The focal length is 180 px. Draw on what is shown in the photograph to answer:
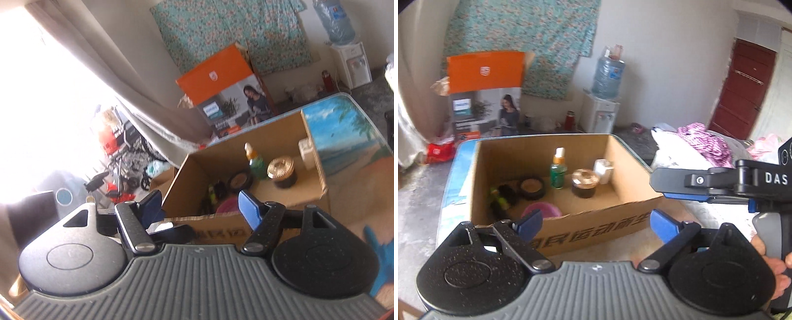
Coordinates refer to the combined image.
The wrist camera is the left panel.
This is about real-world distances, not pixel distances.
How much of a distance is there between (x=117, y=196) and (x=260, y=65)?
188.5 cm

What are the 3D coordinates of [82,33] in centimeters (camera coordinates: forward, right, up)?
(118.8, -107.7, 107.5)

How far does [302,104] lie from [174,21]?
1474 mm

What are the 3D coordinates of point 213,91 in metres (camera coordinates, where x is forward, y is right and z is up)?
(1.156, 0.087, 0.379)

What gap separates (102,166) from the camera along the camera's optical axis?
89.23 inches

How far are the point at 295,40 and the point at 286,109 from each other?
662mm

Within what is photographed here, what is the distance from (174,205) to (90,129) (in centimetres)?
237.8

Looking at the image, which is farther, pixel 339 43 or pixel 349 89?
pixel 349 89

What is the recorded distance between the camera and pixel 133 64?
1.368 meters

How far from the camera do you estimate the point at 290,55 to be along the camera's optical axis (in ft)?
4.547

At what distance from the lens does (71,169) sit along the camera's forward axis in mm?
1989

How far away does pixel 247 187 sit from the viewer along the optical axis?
441 mm

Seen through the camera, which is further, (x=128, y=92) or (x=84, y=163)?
(x=84, y=163)

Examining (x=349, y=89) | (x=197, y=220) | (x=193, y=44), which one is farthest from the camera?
(x=193, y=44)

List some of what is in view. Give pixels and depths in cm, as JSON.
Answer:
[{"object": "beach-print table", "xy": [350, 138], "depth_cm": 33.6}]

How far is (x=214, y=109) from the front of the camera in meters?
1.240

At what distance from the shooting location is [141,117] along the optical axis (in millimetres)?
1506

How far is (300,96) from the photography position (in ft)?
4.868
